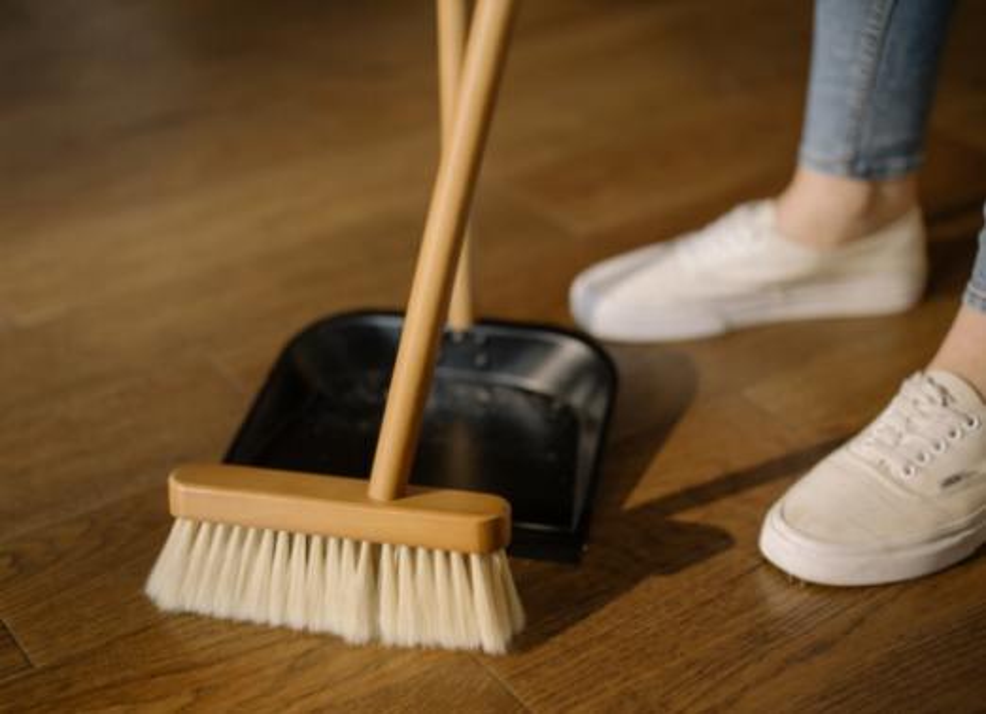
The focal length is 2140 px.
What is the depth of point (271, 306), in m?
1.741
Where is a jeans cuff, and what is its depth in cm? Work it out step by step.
Location: (860, 165)
Edges: (799, 163), (918, 167)
Span in pixels = √((918 - 799)² + (167 - 163)²) = 119 px
Actual span ≈ 9.2 cm
Depth = focal length · actual span / span in pixels = 2140 · 9.2 / 119 = 165.4 cm
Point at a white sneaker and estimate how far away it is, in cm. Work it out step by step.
Location: (747, 280)
Edges: (569, 299), (924, 261)
Span in pixels = √((924 - 569)² + (299 - 261)²) = 357 px
Actual span ≈ 28.3 cm
Depth = focal length · actual span / span in pixels = 2140 · 28.3 / 357 = 169.6 cm
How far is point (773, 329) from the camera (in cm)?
169.3
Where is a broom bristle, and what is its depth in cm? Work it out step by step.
Location: (339, 586)
Edges: (157, 563), (520, 609)
Span in pixels = √((520 - 157)² + (609 - 563)²) = 366 px
Actual span ≈ 23.0 cm
Depth = focal length · actual span / span in pixels = 2140 · 23.0 / 366 = 134.5 cm
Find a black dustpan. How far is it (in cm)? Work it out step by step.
Location: (469, 418)
Edges: (265, 388), (601, 441)
Span in pixels = √((601 - 265)² + (441 - 388)²) = 340 px
Actual span ≈ 25.0 cm
Depth = focal length · actual span / span in pixels = 2140 · 25.0 / 340 = 157.4 cm
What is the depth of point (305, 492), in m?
1.323
